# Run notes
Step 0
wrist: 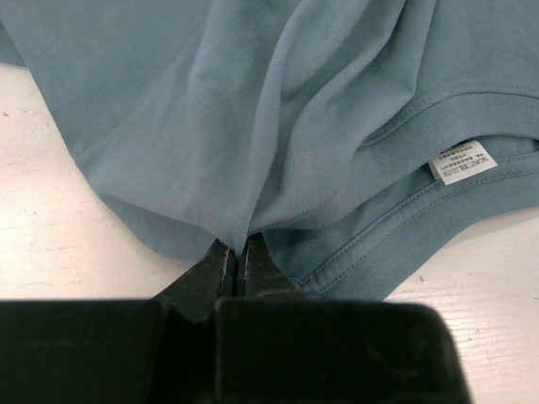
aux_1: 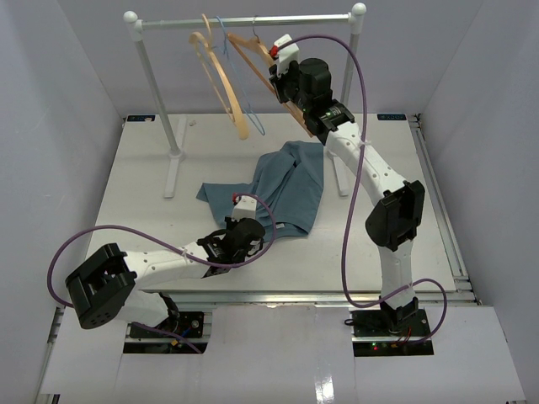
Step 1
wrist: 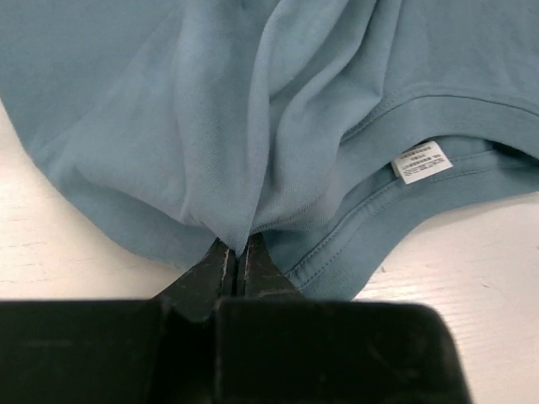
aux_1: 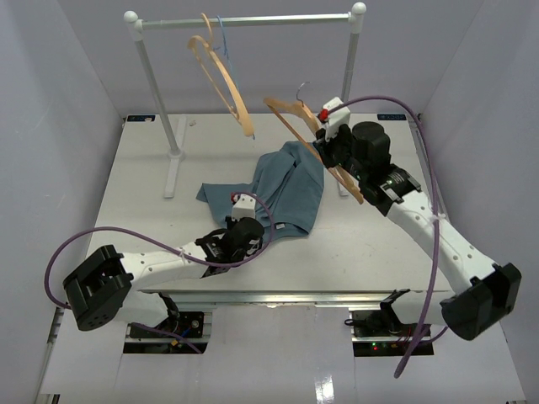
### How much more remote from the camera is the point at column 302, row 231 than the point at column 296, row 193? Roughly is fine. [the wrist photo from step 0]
by 2 in

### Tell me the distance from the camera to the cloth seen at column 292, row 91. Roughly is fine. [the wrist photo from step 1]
About 6 in from the camera.

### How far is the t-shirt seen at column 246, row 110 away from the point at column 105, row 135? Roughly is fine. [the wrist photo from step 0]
Best guess: 4 in.

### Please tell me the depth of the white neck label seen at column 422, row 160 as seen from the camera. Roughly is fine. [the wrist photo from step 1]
The white neck label seen at column 422, row 160 sits about 8 in away.

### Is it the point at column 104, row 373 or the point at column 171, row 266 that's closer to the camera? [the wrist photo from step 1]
The point at column 104, row 373 is closer.

